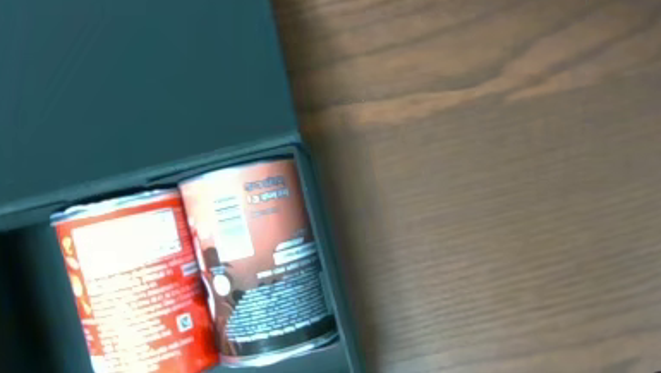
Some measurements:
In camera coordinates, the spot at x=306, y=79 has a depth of 13.9 in.
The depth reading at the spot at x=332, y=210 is 13.9 in.
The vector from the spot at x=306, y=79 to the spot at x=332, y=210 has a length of 3.3 in.
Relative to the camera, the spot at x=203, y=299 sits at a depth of 12.1 in.
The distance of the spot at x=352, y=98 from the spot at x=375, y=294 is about 4.9 in.
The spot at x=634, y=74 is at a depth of 13.7 in.
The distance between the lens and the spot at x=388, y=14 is 13.9 in.
